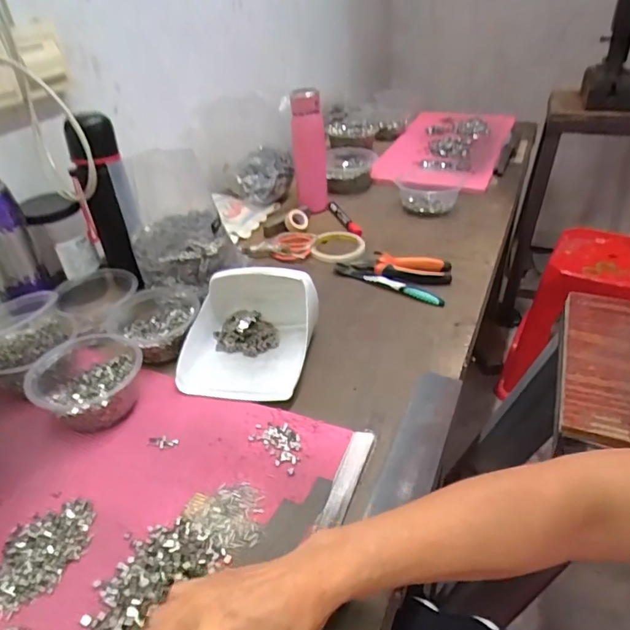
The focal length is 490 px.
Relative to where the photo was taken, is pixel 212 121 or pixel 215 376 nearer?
pixel 215 376

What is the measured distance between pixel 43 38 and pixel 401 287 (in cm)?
59.9

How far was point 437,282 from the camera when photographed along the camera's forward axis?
2.423 ft

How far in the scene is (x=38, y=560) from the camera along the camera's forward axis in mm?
409

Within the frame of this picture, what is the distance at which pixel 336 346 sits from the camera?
635 mm

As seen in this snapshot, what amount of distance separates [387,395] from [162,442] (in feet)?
0.819

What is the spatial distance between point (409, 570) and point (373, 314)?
39.1 centimetres

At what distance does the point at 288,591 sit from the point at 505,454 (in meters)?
0.805

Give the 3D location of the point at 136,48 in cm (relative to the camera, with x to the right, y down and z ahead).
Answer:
(-33.5, -49.9, 91.8)

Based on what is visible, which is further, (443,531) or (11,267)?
(11,267)

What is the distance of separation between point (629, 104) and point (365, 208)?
1.052 m

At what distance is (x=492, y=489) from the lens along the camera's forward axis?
0.360m

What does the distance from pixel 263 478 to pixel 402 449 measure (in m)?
0.142

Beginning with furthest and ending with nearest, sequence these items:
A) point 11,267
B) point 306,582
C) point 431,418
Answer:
point 11,267
point 431,418
point 306,582

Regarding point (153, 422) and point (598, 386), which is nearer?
point (153, 422)

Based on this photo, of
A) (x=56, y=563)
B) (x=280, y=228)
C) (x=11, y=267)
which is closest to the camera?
(x=56, y=563)

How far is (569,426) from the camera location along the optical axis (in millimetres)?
561

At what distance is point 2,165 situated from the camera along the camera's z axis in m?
0.654

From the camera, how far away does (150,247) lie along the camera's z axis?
2.206 feet

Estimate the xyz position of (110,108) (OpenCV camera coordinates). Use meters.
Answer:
(-0.343, -0.346, 0.824)

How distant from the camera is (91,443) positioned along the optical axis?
0.511 meters

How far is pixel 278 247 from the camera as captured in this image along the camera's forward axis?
0.824 metres

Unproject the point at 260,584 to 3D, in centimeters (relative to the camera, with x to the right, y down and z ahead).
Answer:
(-3.6, 17.6, 32.0)
